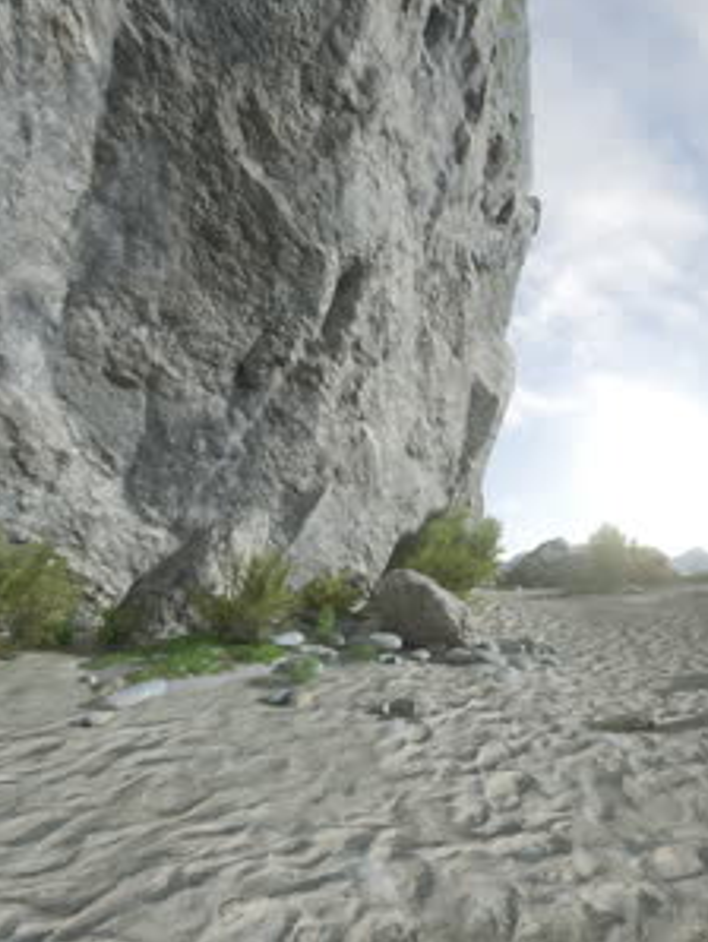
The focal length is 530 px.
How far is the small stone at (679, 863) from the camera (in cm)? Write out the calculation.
Edge pixels: (650, 863), (702, 863)
Real span ≈ 21.0 cm
Span in pixels = 702 - 650 = 52 px
Distance = focal length × real span / span in pixels = 530 × 21.0 / 52 = 214.0 cm
